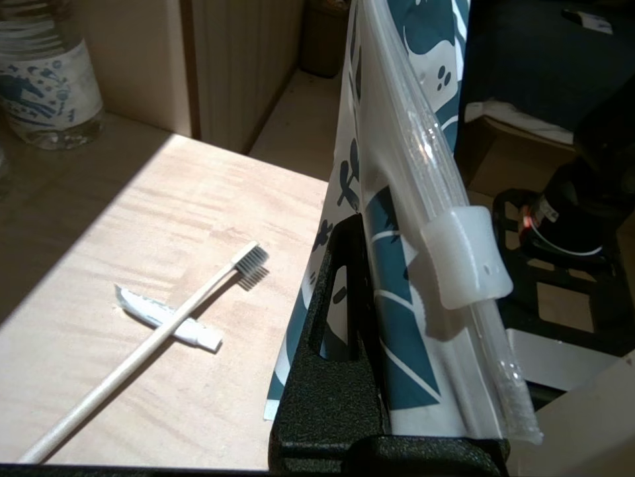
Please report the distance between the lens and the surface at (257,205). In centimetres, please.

I'd say 34.1 cm.

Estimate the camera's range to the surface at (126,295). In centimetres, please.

Close to 26.2 cm.

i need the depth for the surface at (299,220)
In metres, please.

About 0.337 m from the camera.

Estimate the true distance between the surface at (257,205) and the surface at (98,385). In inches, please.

My estimate is 6.6 in.

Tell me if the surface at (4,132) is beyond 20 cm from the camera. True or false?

true

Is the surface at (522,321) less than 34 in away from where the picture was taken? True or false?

true

